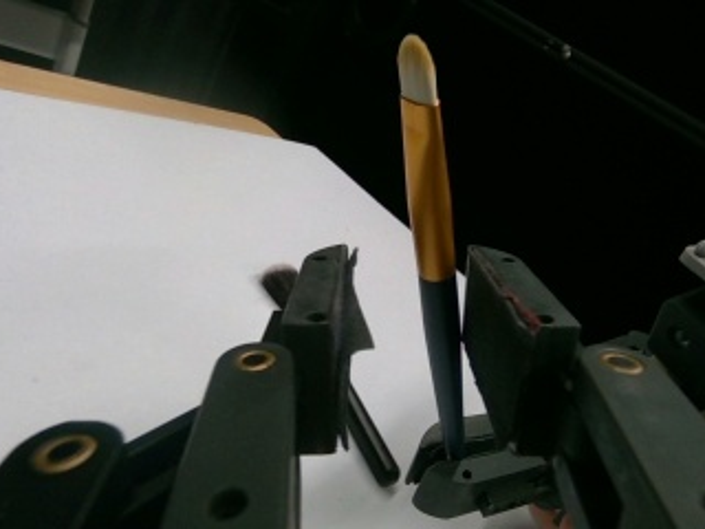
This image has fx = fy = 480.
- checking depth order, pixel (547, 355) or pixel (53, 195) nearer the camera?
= pixel (547, 355)
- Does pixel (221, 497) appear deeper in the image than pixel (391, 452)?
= nope
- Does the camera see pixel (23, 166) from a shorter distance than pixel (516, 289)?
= nope
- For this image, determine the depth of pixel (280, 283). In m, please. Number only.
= 0.302
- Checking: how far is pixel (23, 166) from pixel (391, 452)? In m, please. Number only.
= 0.264
